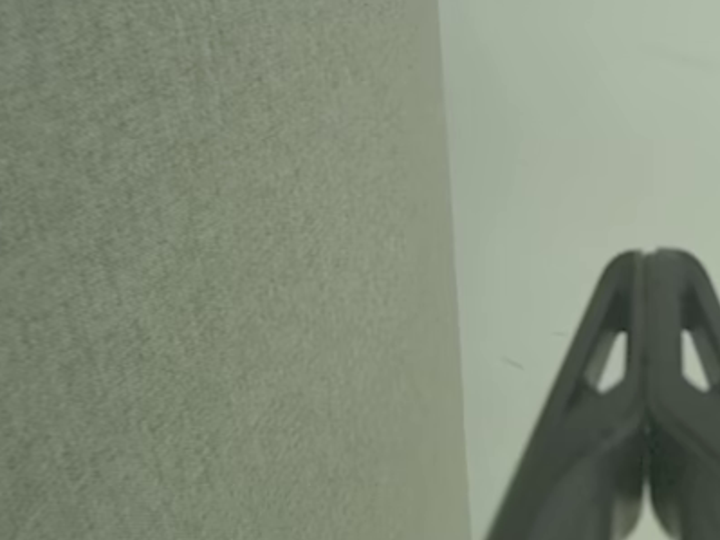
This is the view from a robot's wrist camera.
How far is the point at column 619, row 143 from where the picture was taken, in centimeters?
60.2 cm
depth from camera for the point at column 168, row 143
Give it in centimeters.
18.4 cm
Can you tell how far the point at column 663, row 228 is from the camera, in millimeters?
619 mm
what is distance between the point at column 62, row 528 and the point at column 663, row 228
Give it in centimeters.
52.0 cm
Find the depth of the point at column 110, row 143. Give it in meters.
0.170 m
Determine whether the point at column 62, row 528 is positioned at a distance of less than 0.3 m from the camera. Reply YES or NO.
YES
